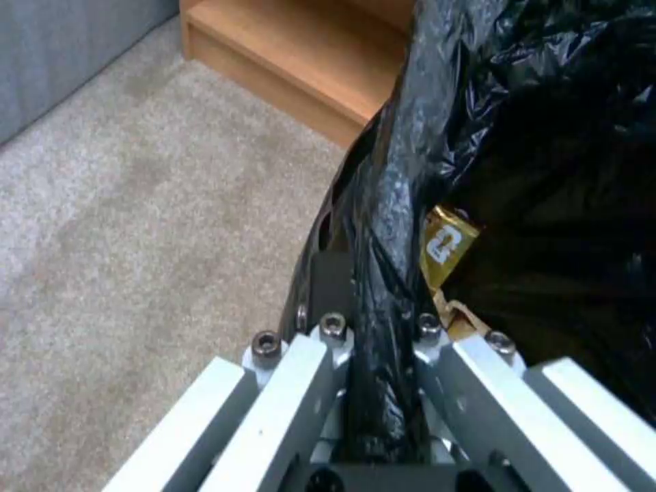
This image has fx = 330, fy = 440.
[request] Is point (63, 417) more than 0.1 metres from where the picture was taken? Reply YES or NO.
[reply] YES
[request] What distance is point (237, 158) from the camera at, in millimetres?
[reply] 525 millimetres
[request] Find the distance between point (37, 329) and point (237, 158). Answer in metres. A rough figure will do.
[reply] 0.29 metres
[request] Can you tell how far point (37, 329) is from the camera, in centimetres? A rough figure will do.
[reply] 34 centimetres
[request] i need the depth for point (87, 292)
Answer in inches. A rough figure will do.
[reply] 15 inches
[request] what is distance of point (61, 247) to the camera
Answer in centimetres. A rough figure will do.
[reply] 39 centimetres
